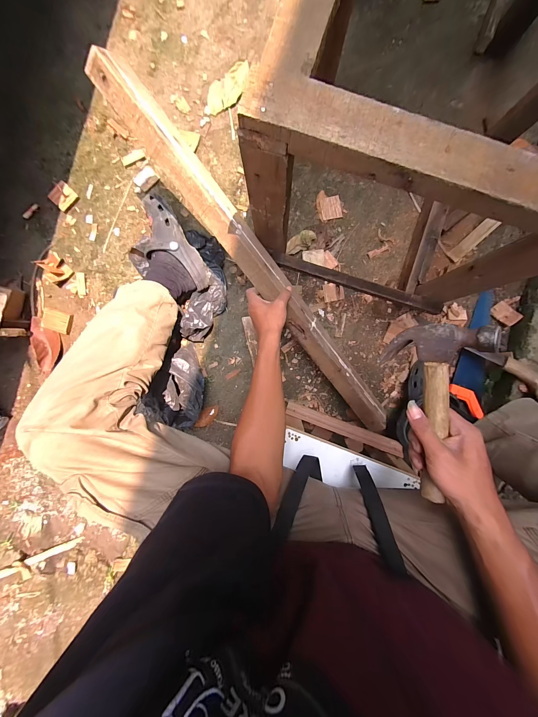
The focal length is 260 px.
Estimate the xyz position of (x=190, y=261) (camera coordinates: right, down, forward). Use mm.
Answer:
(-182, -225, 611)

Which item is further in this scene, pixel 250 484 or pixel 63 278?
pixel 63 278

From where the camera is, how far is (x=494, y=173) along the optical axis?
11.11 inches

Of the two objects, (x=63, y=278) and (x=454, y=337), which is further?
(x=63, y=278)

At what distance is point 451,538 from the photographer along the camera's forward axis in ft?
1.113

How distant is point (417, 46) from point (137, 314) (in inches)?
39.24

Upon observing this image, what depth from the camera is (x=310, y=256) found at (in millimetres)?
690

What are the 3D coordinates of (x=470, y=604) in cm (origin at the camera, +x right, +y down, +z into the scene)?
(23.8, 29.1, 31.1)

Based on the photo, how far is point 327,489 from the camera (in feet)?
1.468

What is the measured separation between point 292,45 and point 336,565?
1.869ft

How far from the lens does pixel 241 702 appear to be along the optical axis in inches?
6.10

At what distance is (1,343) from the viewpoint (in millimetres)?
742

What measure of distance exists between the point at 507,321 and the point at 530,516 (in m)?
0.587

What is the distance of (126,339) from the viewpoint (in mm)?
461

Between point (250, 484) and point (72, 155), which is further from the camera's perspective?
point (72, 155)

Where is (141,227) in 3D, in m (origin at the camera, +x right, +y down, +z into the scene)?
(-0.347, -0.355, 0.716)

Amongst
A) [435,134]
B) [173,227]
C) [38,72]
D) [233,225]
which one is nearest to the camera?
[435,134]

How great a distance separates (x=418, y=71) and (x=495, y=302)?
0.641m

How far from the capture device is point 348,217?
2.333 ft

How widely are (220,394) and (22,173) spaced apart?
2.546 ft

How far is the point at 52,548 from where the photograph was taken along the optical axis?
2.465ft

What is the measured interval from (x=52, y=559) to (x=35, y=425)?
0.708 m

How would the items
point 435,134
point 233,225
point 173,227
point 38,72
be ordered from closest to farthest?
1. point 435,134
2. point 233,225
3. point 173,227
4. point 38,72
